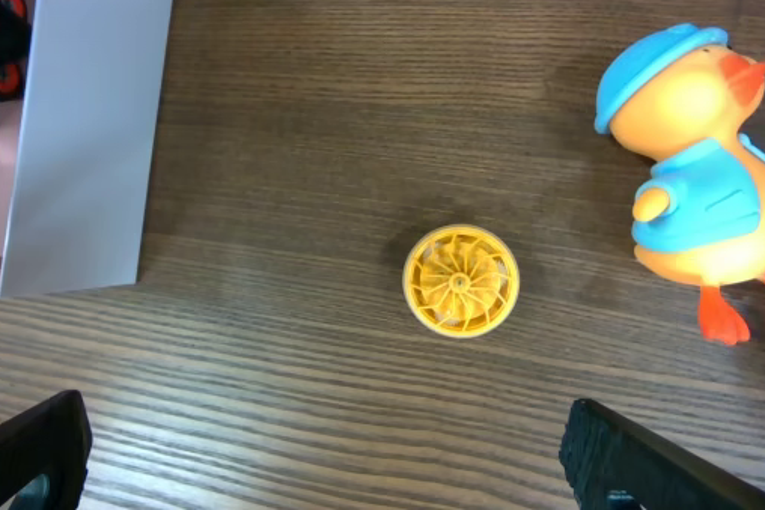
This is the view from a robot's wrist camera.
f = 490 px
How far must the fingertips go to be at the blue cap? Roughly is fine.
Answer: The distance separating the blue cap from the fingertips is 193mm.
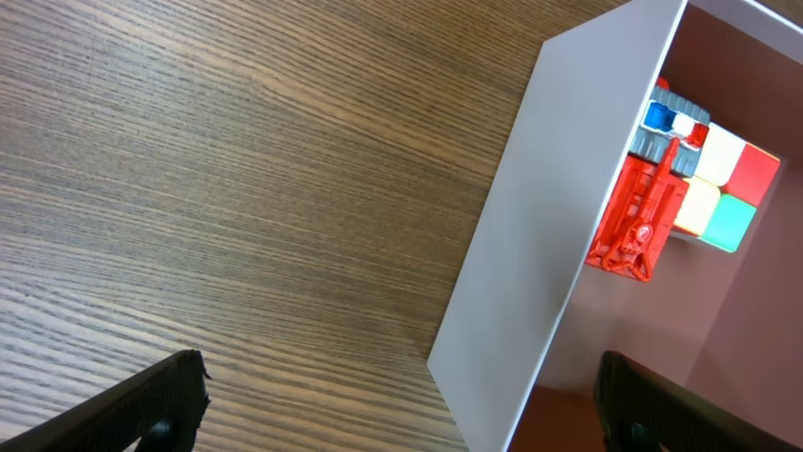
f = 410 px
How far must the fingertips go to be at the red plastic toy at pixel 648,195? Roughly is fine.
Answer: The distance separating the red plastic toy at pixel 648,195 from the fingertips is 130mm.
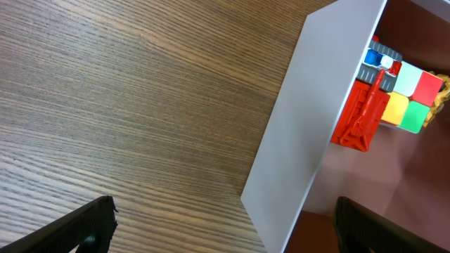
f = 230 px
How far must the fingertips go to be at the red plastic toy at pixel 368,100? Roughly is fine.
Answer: The distance separating the red plastic toy at pixel 368,100 from the fingertips is 130mm.
